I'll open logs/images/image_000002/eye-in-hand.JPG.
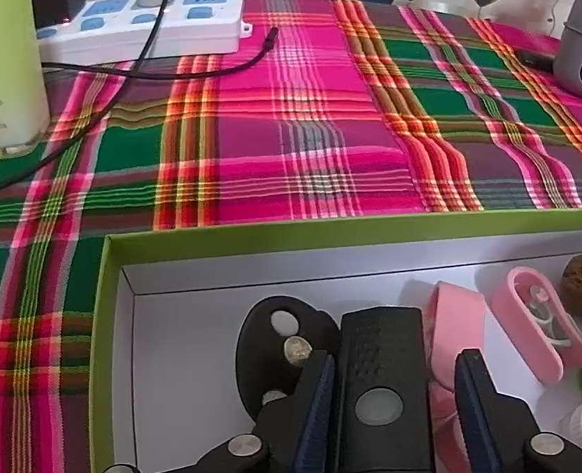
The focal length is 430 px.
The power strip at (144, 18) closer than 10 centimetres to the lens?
no
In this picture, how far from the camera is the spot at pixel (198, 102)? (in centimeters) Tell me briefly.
Depth: 24.3 centimetres.
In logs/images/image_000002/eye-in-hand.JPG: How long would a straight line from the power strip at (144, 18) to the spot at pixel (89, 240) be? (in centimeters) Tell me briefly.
~17.9 centimetres
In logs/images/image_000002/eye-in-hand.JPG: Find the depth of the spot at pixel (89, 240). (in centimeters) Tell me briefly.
Estimated at 17.7 centimetres.
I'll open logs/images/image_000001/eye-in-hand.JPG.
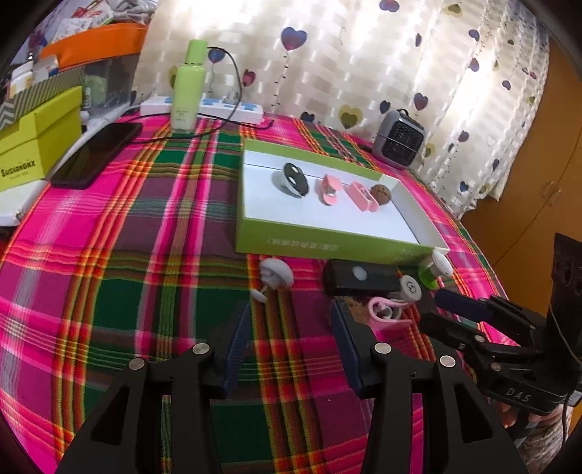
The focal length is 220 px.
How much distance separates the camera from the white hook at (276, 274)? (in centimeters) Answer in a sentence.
I'd say 14.5 centimetres.
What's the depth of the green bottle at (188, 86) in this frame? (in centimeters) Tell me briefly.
Close to 23.4 centimetres.
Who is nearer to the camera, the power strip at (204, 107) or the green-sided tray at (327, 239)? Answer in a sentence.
It looks like the green-sided tray is nearer.
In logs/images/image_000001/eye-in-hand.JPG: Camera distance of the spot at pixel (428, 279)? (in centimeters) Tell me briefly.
Close to 21.5 centimetres.
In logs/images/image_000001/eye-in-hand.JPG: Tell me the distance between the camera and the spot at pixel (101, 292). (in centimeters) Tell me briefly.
11.2 centimetres or so.
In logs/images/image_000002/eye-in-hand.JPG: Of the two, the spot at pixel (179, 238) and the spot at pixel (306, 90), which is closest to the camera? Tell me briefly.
Going with the spot at pixel (179, 238).
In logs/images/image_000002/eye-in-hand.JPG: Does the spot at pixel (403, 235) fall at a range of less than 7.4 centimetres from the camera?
no
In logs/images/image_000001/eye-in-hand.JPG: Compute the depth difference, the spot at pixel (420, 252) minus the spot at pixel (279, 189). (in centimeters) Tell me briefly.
Approximately -3.5 centimetres.
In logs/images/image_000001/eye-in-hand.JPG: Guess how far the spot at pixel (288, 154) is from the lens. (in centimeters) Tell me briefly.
About 26.1 centimetres from the camera.
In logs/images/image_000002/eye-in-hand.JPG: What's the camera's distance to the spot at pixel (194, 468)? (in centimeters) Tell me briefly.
About 7.9 centimetres.
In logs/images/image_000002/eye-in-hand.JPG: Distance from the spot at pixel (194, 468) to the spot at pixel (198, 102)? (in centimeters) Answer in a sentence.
I'd say 20.8 centimetres.
